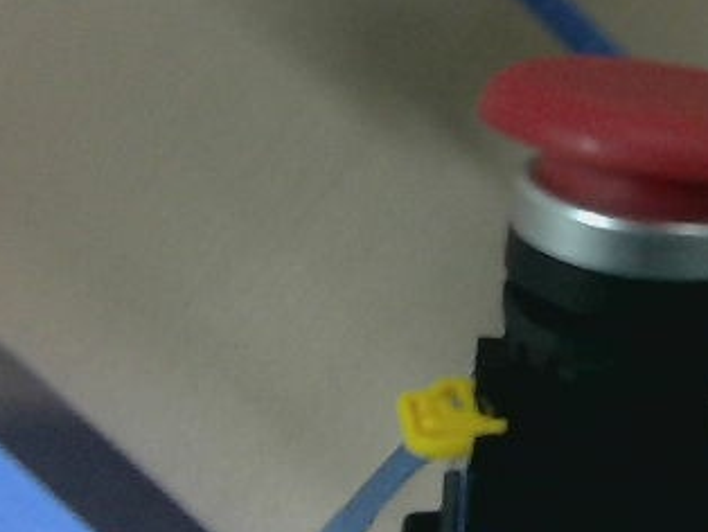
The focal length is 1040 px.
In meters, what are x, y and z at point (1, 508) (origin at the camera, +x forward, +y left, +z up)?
(0.319, 0.099, -0.068)

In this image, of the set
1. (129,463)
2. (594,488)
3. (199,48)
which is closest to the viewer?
(594,488)

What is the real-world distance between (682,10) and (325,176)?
116 millimetres

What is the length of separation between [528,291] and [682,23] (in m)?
0.202

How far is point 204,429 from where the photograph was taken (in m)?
0.334

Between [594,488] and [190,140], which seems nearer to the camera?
[594,488]

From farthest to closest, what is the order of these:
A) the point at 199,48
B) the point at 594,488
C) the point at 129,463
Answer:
1. the point at 129,463
2. the point at 199,48
3. the point at 594,488

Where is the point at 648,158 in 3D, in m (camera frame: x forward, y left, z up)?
(0.111, -0.032, 0.012)

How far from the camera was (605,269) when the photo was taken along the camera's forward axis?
4.37 inches

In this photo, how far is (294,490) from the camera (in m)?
0.334

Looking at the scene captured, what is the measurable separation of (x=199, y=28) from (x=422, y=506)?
6.27 inches

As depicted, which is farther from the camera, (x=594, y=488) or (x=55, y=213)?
(x=55, y=213)

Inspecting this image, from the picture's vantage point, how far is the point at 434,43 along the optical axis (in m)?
0.300

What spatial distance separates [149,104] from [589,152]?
0.222 metres

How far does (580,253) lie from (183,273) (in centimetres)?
22.5

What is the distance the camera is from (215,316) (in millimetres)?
326

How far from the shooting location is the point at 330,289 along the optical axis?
1.049ft

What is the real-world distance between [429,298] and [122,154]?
0.100 m

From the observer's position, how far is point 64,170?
1.056 ft

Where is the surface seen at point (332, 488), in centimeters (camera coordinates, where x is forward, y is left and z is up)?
(33.3, 0.6, -6.9)

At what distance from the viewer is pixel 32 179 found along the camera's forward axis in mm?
324

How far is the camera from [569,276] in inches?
4.45
